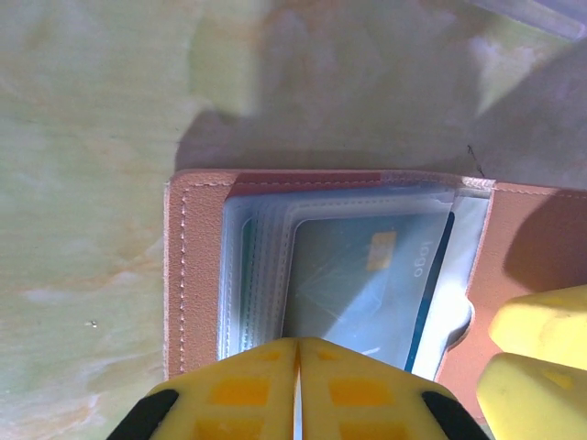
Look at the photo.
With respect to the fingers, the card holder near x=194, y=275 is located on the left.
